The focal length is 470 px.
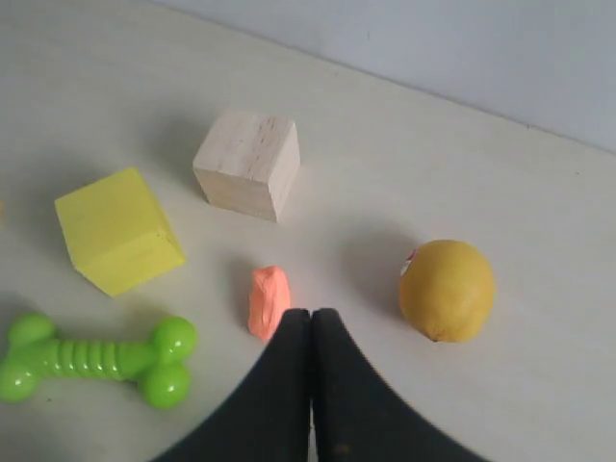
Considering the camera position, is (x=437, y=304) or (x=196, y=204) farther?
(x=196, y=204)

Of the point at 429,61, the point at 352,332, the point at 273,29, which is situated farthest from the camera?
the point at 273,29

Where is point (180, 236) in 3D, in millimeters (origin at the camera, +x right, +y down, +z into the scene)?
(-102, 19, 383)

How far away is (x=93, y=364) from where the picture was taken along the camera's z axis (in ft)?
1.018

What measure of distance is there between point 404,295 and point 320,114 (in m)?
0.202

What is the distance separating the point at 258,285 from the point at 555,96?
277 millimetres

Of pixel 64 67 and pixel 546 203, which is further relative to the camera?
pixel 64 67

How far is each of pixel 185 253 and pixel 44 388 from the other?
13.1 cm

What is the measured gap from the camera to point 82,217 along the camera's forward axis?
12.92 inches

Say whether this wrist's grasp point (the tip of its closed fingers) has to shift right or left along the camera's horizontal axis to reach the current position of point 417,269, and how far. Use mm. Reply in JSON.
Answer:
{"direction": "right", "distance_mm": 69}

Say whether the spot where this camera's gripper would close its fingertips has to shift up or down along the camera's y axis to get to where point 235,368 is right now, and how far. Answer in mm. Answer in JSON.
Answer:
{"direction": "down", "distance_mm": 74}

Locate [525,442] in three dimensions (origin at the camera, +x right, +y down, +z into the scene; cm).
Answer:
(13.5, 14.2, 29.6)

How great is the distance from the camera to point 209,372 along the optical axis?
0.327m

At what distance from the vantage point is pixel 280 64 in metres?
0.474

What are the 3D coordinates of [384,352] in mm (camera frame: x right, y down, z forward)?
(54, 97, 327)

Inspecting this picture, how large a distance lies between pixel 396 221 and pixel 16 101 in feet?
1.271

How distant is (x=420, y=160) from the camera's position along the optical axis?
1.332ft

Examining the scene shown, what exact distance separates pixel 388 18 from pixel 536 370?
29.5cm

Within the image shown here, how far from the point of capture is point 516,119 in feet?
1.380

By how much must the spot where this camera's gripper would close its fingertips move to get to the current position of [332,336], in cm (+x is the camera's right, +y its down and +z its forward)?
(0.4, -0.8, -2.1)

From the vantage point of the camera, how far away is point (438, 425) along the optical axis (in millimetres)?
304

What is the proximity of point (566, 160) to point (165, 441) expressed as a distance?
14.72 inches

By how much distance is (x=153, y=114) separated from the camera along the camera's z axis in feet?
1.481

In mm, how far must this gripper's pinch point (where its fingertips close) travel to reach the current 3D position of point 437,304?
186

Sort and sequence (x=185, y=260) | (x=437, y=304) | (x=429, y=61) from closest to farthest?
(x=437, y=304) → (x=185, y=260) → (x=429, y=61)

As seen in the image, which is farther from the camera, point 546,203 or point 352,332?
point 546,203

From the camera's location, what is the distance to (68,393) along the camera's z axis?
1.072 feet
